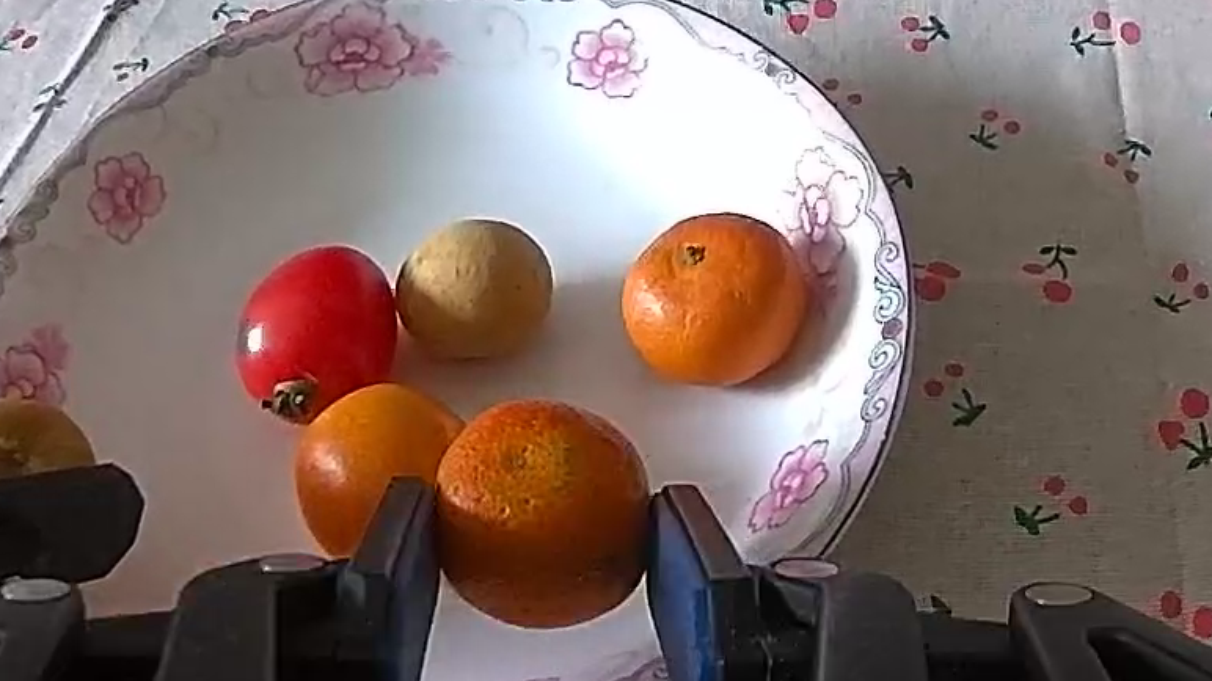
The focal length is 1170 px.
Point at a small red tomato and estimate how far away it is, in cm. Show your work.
Location: (317, 336)
Edge pixels: (238, 370), (392, 289)
Size in pixels = √((392 - 238)² + (370 - 289)²) = 174 px
Actual size ≈ 3.3 cm
Distance = focal length × actual size / size in pixels = 1170 × 3.3 / 174 = 22.2 cm
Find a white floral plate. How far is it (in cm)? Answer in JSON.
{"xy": [570, 109], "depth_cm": 26.6}
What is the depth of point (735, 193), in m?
0.240
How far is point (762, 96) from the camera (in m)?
0.238
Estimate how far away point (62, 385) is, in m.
0.228
